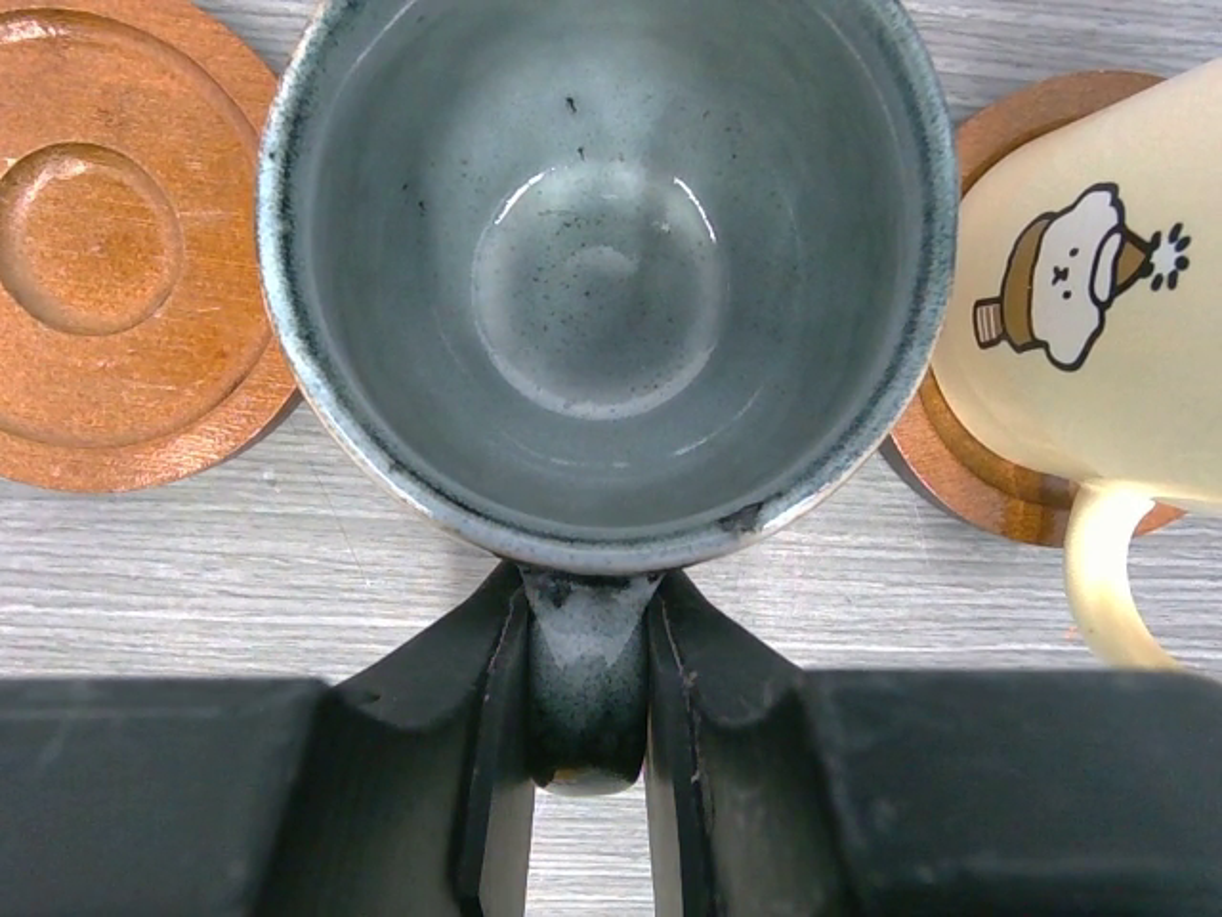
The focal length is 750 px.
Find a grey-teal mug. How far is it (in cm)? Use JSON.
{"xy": [608, 258], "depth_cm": 13.0}
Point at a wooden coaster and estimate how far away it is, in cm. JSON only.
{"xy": [146, 371], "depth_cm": 16.4}
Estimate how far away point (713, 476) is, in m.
0.108
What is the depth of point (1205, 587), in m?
0.197
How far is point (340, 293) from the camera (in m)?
0.092
